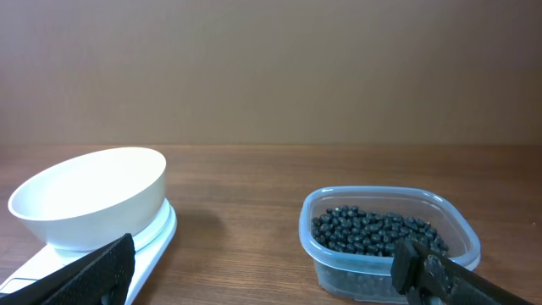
Prompt: how much do we shift the wrist sideways to center the fingers on the white bowl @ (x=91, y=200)
Give it in centimeters.
Response: 25.5 left

Prompt: State whether the white scale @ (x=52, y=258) appears left or right of the gripper.
Response: left

Prompt: I'm the arm. In my wrist camera, how far is the white scale above or below where I'm pointing, in centimeters?
Response: 18.0 down

Prompt: How much further along its pointing direction must the tool tip go to reach the level of the white scale, in centimeters? Digits only.
Response: 16.9

Prompt: how far forward must the claw go to be level with the white bowl
Give it in centimeters. Digits only.
Response: 25.2

